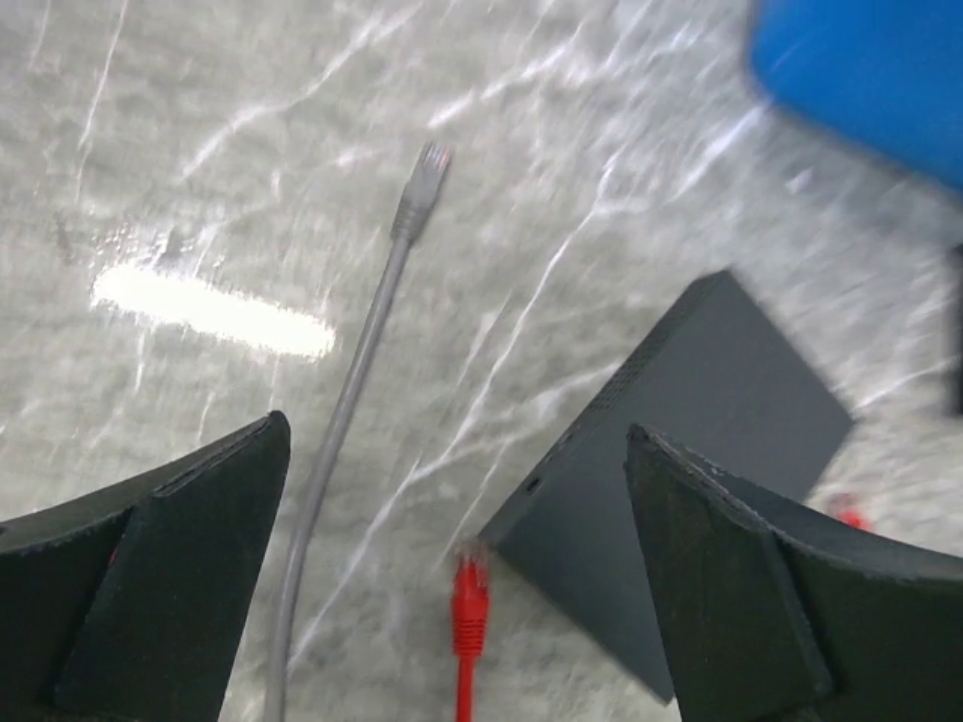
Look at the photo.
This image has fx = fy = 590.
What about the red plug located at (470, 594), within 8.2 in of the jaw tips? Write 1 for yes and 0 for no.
1
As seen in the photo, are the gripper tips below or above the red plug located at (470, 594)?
above
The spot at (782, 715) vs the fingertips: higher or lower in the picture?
lower
